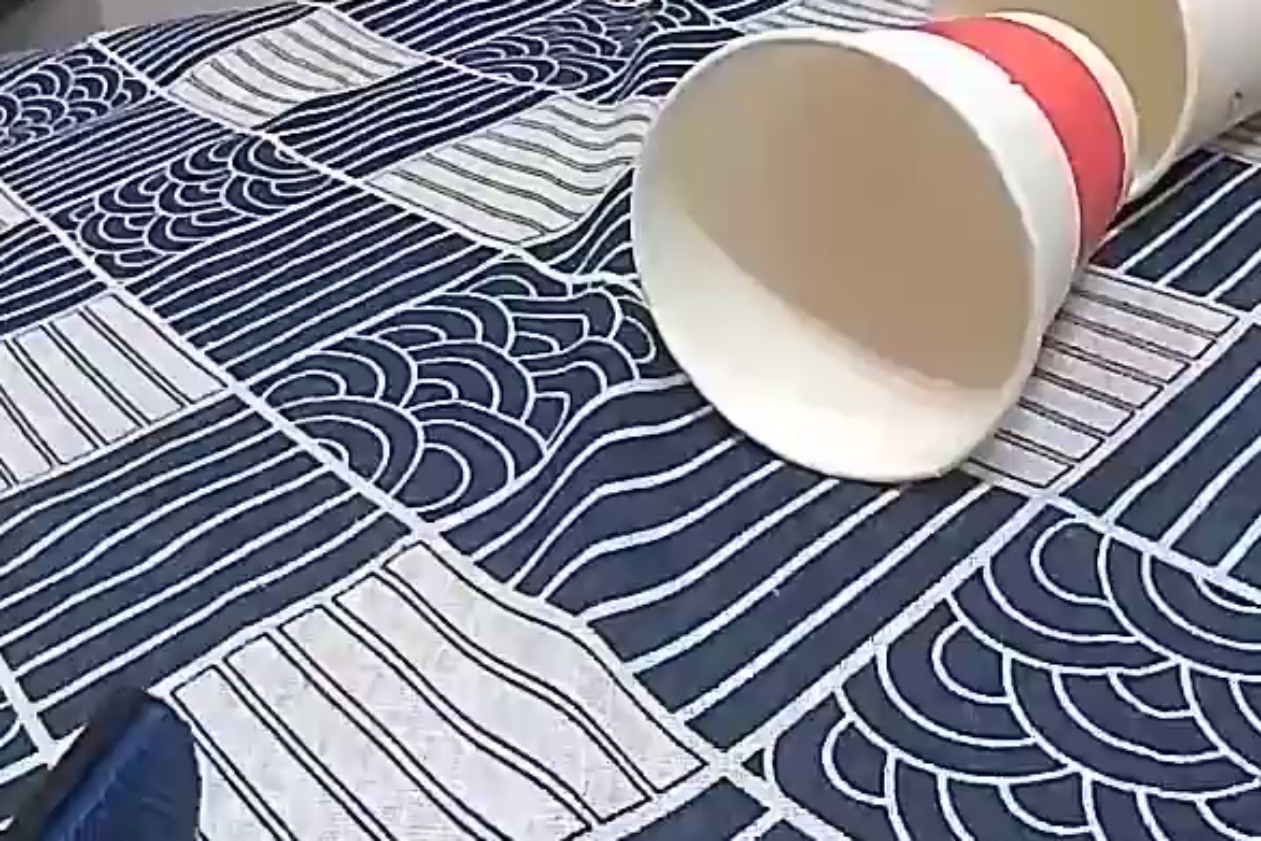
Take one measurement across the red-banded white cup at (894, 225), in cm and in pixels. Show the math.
Physical size ~ 7.2 cm
Edges: (665, 103), (1054, 310)
Size in the image = sqrt((1054 - 665)**2 + (310 - 103)**2) = 441 px
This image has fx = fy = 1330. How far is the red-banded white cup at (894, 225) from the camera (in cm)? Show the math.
Depth = focal length * physical size / size in the image = 1330 * 7.2 / 441 = 21.7 cm
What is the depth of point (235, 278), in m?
0.313
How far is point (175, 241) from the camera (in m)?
0.336
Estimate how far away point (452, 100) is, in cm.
40.6
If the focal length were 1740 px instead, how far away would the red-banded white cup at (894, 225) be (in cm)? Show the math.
Depth = focal length * physical size / size in the image = 1740 * 7.2 / 441 = 28.4 cm
